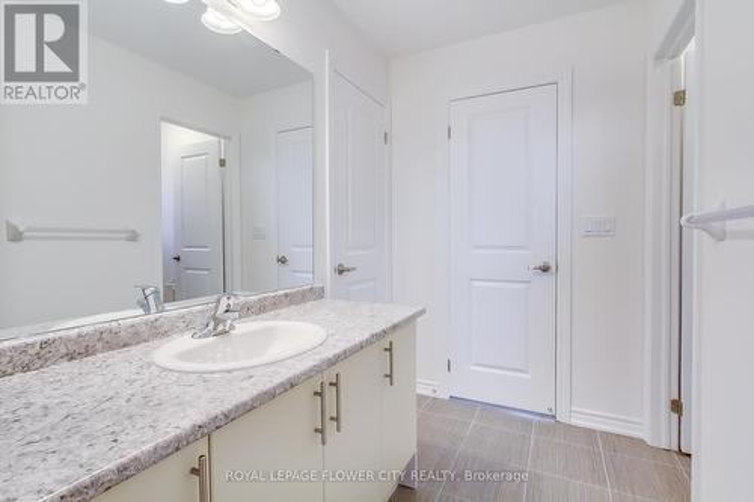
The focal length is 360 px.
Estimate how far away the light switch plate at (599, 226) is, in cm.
202.8
